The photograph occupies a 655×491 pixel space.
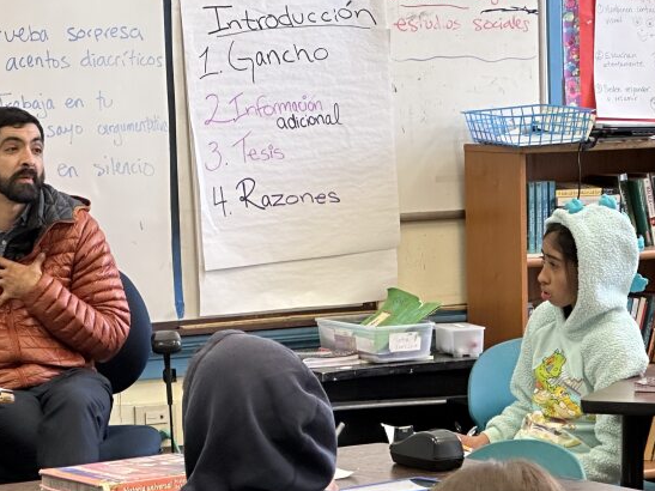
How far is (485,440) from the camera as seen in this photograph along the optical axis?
12.6 feet

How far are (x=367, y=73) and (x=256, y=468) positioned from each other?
3.29m

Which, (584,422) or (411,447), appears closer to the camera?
(411,447)

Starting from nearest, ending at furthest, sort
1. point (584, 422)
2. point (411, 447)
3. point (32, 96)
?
point (411, 447)
point (584, 422)
point (32, 96)

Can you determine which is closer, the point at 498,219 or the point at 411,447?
the point at 411,447

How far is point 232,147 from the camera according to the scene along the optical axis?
16.3ft

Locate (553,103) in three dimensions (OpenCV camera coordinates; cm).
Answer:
(77, -48, 542)

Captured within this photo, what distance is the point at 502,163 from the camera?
5093mm

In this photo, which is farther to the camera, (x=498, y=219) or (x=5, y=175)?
(x=498, y=219)

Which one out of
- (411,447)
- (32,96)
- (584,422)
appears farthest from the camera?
(32,96)

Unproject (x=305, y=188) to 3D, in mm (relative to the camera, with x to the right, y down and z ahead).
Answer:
(-70, -182, 5076)

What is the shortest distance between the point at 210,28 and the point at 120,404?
1197 millimetres

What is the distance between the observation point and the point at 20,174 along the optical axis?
4.33 meters

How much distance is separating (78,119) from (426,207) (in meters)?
1.24

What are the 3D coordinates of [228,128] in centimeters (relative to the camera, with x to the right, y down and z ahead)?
(-31, -36, 495)

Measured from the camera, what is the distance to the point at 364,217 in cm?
517

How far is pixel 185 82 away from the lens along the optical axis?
193 inches

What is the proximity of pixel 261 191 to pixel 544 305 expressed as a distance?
4.10 ft

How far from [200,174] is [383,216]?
66cm

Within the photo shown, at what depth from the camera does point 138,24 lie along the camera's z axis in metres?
4.83

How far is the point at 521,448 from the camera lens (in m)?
2.98

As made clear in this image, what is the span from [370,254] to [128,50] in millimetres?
1038

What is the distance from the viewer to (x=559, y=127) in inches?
200
